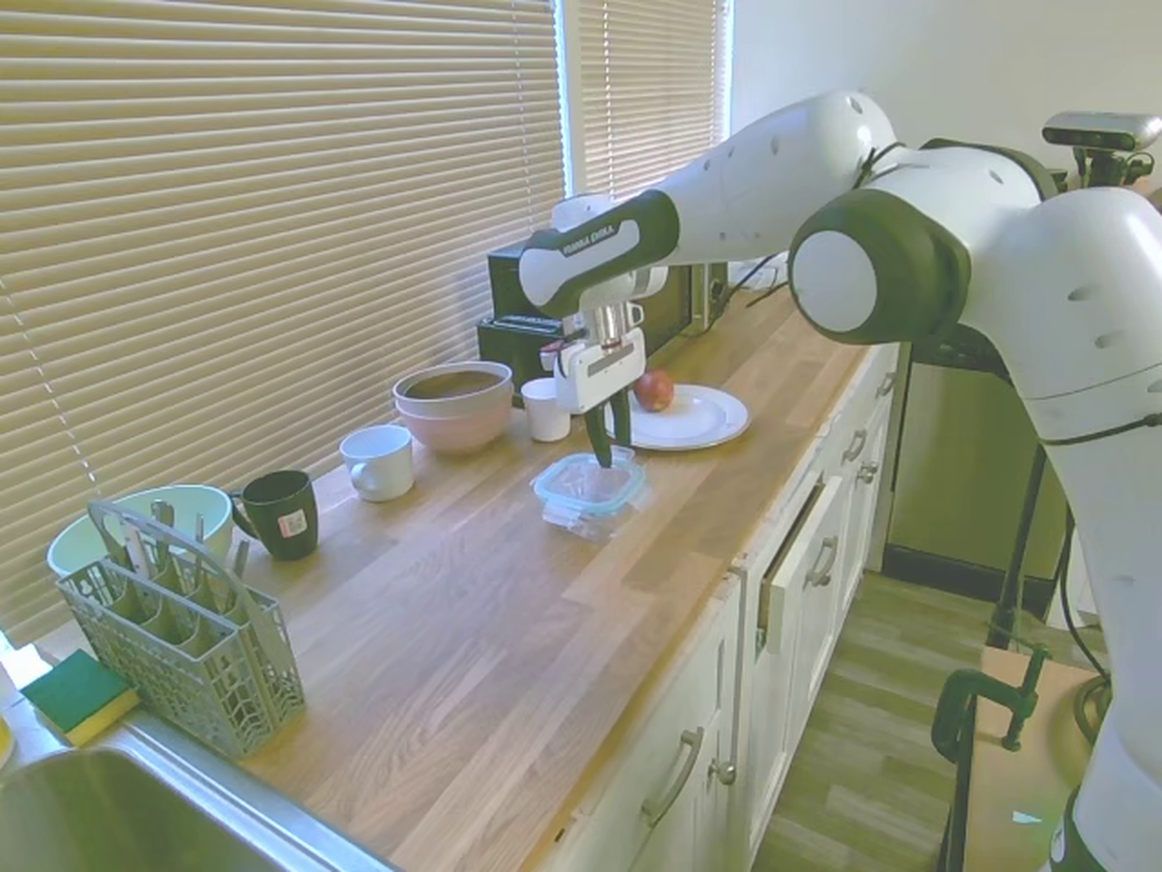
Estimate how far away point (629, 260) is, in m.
0.671
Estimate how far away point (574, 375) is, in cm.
87.6
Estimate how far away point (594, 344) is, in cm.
91.6
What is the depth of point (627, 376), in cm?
98.8
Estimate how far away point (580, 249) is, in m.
0.717
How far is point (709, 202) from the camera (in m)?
0.610
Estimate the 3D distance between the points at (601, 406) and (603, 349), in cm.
7.5
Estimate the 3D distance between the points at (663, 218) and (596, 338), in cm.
29.4
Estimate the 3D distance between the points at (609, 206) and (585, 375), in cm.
20.4
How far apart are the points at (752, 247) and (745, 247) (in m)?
0.006
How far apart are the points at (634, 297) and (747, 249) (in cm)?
22.5
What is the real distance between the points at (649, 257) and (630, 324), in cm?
29.1
